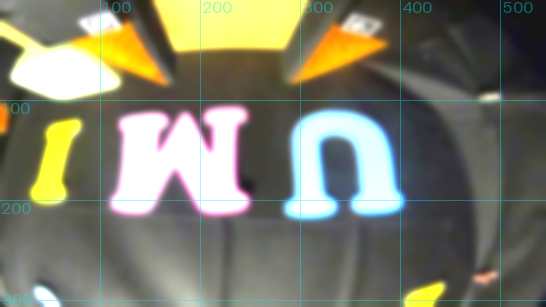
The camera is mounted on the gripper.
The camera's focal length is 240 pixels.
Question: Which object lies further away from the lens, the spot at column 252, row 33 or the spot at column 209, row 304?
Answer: The spot at column 252, row 33

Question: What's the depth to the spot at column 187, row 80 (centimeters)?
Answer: 60.0 centimetres

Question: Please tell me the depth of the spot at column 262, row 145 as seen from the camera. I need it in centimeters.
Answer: 56.6 centimetres

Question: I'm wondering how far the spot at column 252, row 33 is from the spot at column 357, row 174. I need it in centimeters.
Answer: 56.4 centimetres

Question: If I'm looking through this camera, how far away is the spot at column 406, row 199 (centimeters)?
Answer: 57.2 centimetres

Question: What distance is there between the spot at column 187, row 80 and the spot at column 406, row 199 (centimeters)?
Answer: 71.7 centimetres

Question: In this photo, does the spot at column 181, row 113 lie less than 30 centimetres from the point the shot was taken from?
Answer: Nope

